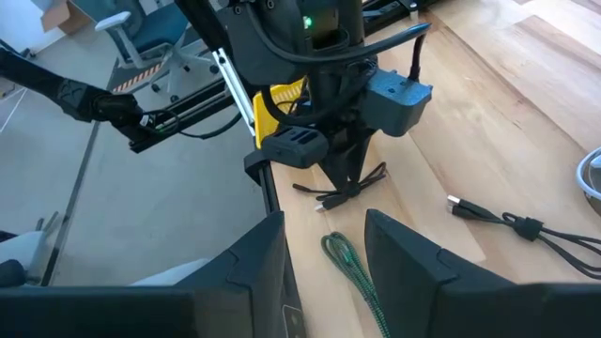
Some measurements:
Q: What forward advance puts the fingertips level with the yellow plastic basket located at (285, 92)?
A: 394 mm
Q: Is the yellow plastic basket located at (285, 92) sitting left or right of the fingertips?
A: left
